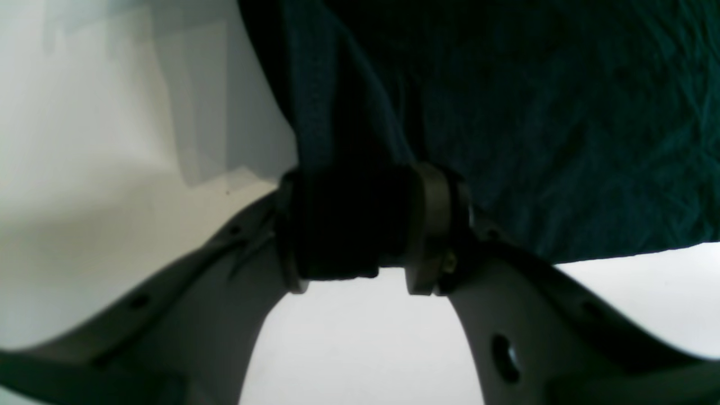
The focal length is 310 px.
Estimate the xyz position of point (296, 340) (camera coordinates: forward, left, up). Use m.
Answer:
(0.128, 0.029, -0.057)

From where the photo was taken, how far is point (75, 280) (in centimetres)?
10.7

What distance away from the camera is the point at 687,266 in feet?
0.556

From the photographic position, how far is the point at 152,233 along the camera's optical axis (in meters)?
0.112

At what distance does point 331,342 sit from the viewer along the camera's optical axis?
0.131 metres

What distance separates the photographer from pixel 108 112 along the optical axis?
106 mm

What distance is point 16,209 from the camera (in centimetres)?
10.1

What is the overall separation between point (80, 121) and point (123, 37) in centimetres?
3.3

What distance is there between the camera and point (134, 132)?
10.9cm

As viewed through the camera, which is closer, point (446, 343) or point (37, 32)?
point (37, 32)

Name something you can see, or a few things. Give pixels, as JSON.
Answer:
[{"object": "shirt", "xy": [534, 112]}]

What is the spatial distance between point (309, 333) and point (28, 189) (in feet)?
0.367

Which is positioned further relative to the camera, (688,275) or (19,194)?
(688,275)

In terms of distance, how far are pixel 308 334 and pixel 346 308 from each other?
0.019 m

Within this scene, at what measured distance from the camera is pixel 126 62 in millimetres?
107

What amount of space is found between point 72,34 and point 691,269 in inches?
12.16

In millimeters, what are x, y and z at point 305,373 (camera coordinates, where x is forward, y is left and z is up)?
(130, 26, -71)
